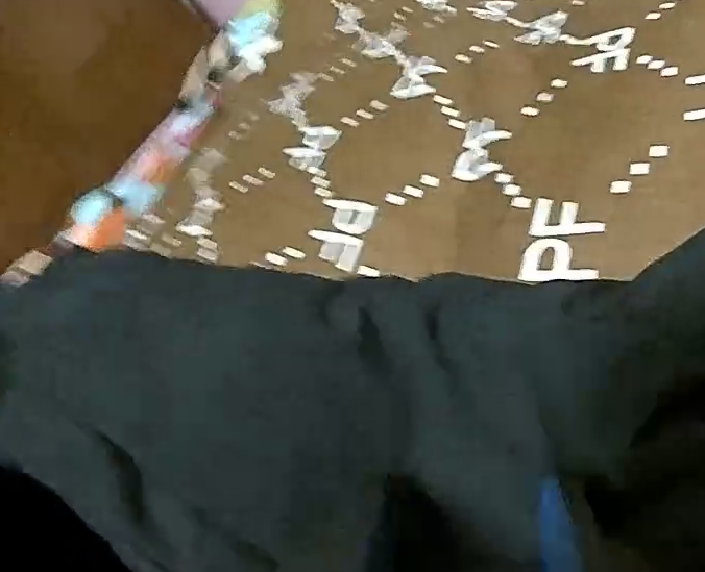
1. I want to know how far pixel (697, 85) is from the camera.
About 18.6 cm.
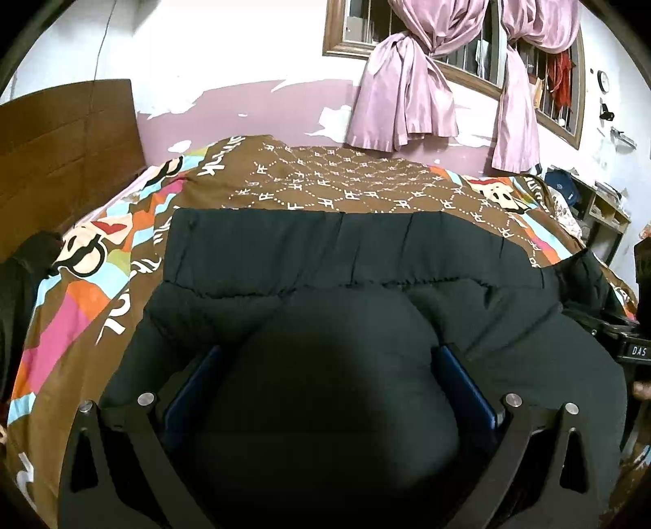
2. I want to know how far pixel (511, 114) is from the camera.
About 76.6 cm.
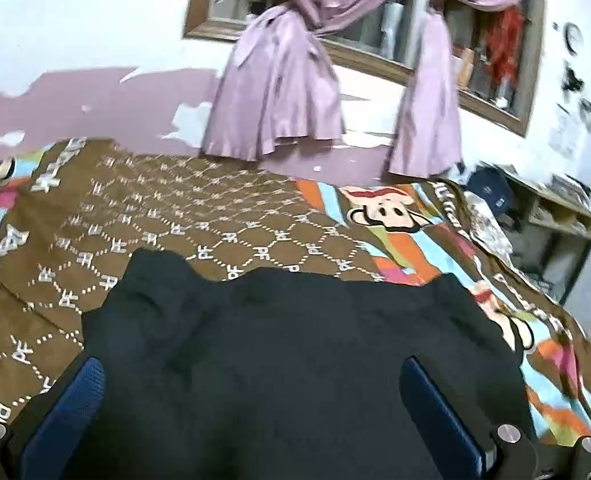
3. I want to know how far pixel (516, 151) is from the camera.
About 156.3 cm.
